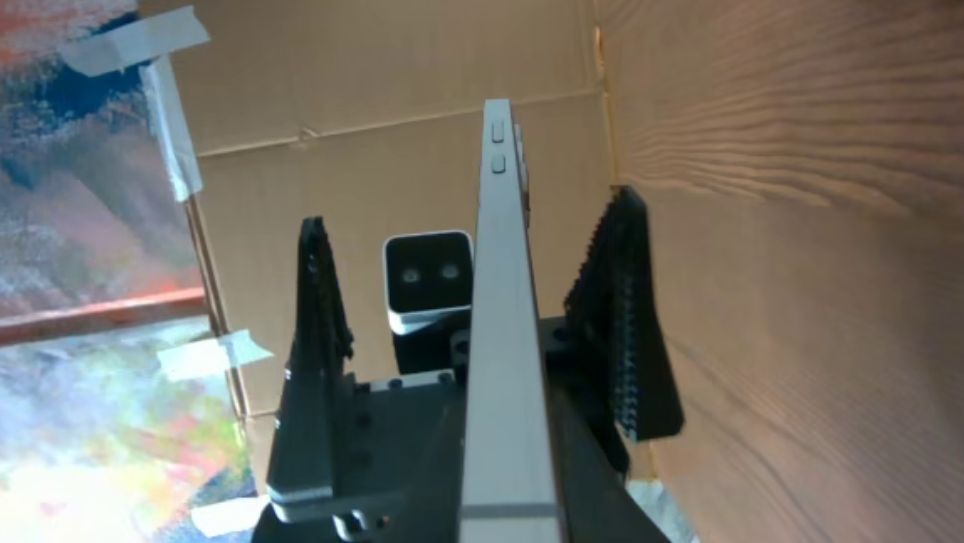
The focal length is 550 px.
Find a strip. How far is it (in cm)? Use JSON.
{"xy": [192, 360], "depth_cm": 75.2}
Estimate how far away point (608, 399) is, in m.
0.20
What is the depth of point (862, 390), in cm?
32.6
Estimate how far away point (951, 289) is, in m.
0.25
